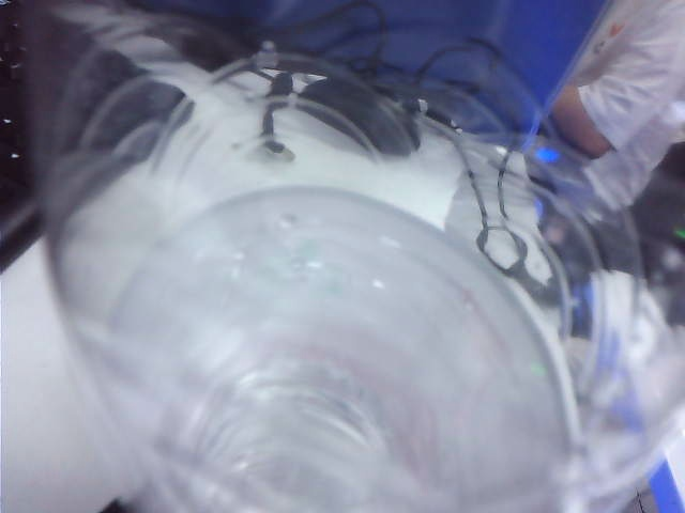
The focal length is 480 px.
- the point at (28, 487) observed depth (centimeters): 15.0
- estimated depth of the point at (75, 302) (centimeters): 19.9
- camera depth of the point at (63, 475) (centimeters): 15.6
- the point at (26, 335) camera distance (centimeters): 18.7
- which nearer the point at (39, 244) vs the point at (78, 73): point at (39, 244)
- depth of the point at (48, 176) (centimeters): 23.0
